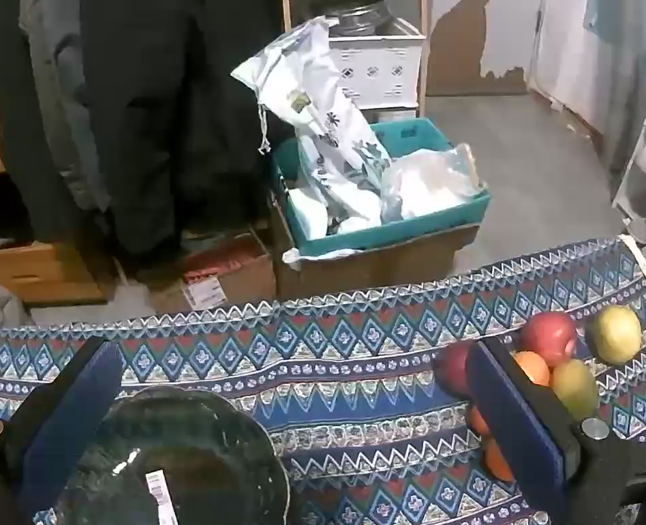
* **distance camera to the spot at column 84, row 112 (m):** 0.503
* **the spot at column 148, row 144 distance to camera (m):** 0.558
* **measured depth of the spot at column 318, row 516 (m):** 0.333
